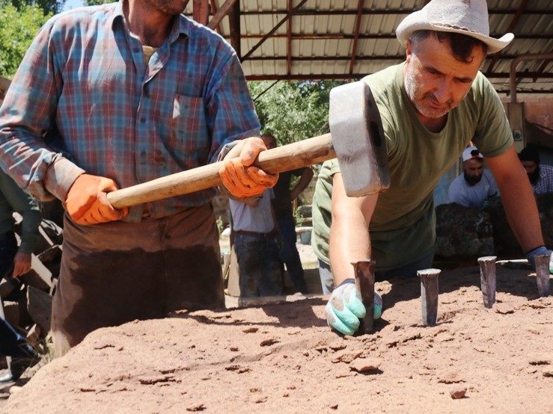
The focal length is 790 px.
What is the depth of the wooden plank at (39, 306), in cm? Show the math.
Opposite edges: (46, 292), (42, 331)
Actual span: about 32.1 cm
Span in pixels = sqrt((46 - 42)^2 + (331 - 292)^2) = 39 px
Distance = focal length * actual span / span in pixels = 790 * 32.1 / 39 = 650.2 cm
